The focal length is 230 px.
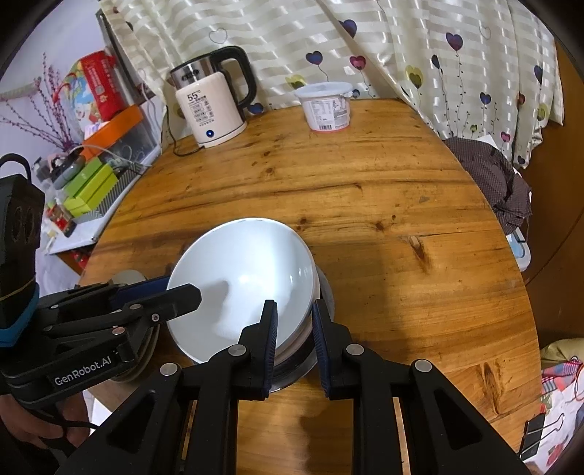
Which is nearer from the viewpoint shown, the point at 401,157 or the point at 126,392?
the point at 126,392

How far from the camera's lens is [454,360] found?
134 millimetres

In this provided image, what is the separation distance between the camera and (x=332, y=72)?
0.49 m

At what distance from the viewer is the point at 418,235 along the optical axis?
21.7 centimetres

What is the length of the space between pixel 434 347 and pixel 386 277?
0.270 ft

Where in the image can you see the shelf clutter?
(91, 183)

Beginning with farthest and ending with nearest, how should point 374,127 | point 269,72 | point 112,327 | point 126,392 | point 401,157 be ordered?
1. point 269,72
2. point 374,127
3. point 401,157
4. point 126,392
5. point 112,327

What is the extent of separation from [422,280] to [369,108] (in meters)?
0.47

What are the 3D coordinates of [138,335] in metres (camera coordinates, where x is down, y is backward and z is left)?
(0.045, -0.089, 0.078)

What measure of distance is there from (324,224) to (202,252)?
0.14 m

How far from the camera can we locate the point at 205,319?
16.3 cm

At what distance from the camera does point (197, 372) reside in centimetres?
6.8

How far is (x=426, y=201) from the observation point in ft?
0.79

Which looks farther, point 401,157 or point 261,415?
point 401,157

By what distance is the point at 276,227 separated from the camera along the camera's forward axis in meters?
0.16

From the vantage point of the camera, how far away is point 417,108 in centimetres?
44.0

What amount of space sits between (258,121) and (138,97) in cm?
55.3

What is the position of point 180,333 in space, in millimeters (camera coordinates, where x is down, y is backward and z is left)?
(59, -136, 78)
